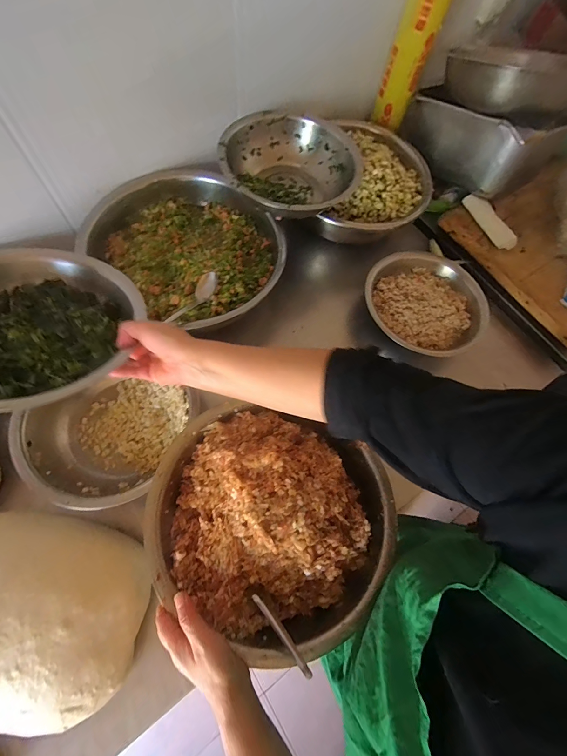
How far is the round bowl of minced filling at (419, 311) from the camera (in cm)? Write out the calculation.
Endpoints: (365, 304), (488, 304)
True span ≈ 26.5 cm
Span in pixels = 488 − 365 = 123 px
Focal length ≈ 310 px
Distance = focal length × true span / span in pixels = 310 × 26.5 / 123 = 66.8 cm
